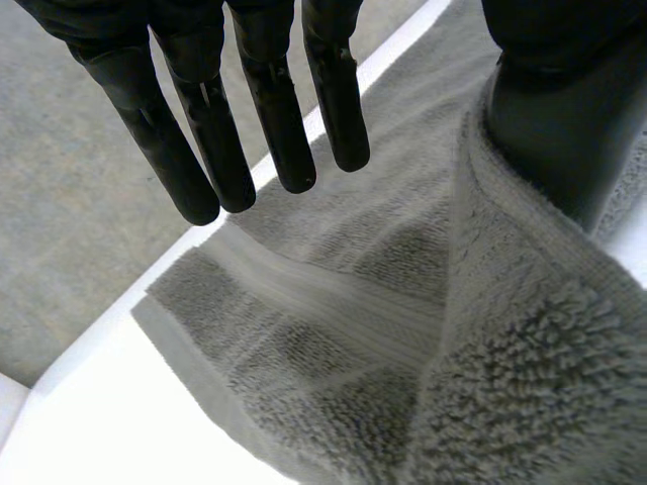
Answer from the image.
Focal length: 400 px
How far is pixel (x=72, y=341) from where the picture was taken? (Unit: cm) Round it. approximately 62 centimetres
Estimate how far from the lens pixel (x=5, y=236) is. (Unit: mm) approximately 559 millimetres
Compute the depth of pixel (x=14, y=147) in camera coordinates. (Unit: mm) approximately 542 millimetres
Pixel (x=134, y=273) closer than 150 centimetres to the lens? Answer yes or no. yes
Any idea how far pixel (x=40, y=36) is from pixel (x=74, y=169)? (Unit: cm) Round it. approximately 18 centimetres
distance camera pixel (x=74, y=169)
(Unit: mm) approximately 576 millimetres
